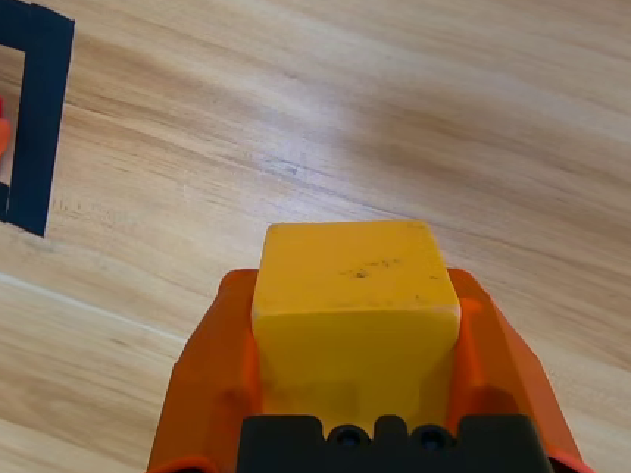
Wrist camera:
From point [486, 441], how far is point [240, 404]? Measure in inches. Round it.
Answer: Roughly 2in in a straight line.
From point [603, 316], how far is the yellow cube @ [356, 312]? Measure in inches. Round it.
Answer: Roughly 7in in a straight line.
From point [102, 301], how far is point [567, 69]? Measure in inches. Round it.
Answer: Roughly 9in in a straight line.
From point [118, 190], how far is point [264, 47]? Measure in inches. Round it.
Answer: Roughly 4in in a straight line.
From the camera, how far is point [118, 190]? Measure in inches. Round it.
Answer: 10in, roughly.
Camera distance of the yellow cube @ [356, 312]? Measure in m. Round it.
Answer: About 0.11m.
